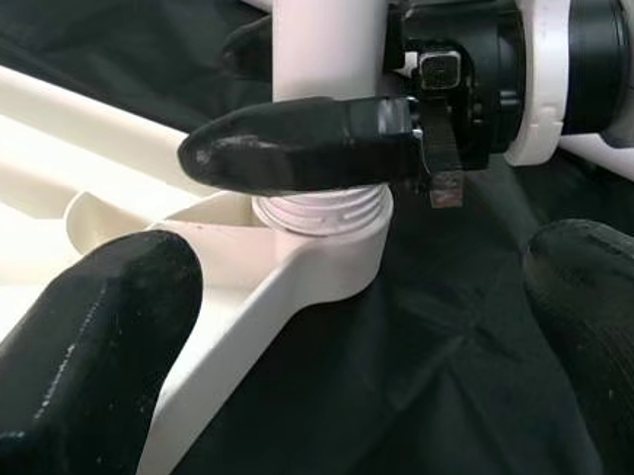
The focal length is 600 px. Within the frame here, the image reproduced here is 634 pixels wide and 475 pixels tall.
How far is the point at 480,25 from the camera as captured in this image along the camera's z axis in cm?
15.6

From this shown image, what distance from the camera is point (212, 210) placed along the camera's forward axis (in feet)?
0.712

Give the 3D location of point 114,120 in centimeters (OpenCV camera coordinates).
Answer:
(-8.7, -5.0, 24.9)

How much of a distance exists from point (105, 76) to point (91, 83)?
0.039 ft

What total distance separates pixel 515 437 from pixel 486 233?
3.93 inches

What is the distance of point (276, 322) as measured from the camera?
0.208m

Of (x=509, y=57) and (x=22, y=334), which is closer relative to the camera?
(x=22, y=334)

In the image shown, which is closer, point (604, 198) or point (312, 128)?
point (312, 128)

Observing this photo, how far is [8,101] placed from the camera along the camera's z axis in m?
0.281

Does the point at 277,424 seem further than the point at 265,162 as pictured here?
Yes

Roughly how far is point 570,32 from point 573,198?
0.151 m

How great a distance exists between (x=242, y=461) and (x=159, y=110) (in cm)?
19.4

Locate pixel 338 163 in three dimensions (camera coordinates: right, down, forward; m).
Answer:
(0.006, -0.019, 0.148)

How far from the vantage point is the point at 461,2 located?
160mm

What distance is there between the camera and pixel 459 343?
0.718ft

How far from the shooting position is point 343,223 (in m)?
0.198

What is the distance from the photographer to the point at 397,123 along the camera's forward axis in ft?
0.483

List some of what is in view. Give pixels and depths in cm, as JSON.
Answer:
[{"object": "threaded socket", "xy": [321, 223], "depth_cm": 19.6}]
